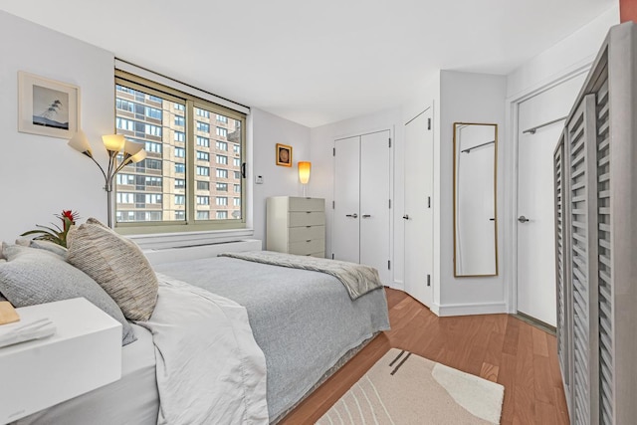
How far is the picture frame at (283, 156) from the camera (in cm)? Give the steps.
Opposite edges: (284, 144), (284, 166)
Actual size: about 31.7 cm
Size in pixels = 166 - 144 = 22 px
Focal length: about 300 px
Depth = focal length * actual size / size in pixels = 300 * 31.7 / 22 = 432.3 cm
